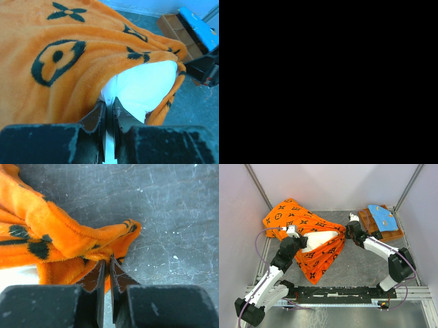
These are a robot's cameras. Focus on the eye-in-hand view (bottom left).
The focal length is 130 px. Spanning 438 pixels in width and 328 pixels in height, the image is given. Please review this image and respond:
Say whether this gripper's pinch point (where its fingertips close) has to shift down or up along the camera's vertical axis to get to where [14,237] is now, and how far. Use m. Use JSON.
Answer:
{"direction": "up", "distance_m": 0.028}

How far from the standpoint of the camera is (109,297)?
10.68 inches

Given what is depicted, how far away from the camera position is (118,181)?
279mm

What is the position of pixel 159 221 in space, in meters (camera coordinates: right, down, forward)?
(0.097, -0.049, 0.256)

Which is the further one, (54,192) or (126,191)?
(54,192)

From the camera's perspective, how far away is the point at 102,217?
28.4 cm

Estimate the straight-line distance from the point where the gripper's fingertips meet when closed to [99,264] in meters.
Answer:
0.032

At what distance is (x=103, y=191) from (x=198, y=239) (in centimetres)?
20.8

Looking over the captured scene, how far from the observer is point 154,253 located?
256 mm

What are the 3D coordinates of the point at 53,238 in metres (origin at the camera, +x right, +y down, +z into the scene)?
(-0.060, -0.008, 0.144)

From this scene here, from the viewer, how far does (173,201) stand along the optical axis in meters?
0.252

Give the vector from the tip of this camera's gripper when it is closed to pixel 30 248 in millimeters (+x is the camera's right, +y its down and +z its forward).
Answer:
(-86, -14, -2)

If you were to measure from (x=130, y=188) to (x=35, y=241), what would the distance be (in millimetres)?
210

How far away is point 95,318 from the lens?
6.6cm

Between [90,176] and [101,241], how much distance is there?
8.37 inches

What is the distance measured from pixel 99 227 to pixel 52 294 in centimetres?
25.7

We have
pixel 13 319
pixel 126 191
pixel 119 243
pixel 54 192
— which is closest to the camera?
pixel 13 319

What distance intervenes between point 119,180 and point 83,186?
0.083 meters

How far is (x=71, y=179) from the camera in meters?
0.306

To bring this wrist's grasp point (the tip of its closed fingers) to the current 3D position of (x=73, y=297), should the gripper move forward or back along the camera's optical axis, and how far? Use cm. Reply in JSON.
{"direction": "back", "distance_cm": 11.7}

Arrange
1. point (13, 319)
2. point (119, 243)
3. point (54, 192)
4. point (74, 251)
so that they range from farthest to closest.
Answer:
point (54, 192) > point (119, 243) > point (74, 251) > point (13, 319)

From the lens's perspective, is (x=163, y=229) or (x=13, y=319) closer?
(x=13, y=319)

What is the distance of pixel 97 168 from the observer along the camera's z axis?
0.292m

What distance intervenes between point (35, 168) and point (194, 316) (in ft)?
1.385

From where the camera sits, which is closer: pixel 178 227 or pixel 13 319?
pixel 13 319

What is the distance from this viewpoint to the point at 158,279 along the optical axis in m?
0.252

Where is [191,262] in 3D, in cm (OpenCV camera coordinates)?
(14.8, 2.9, 24.0)
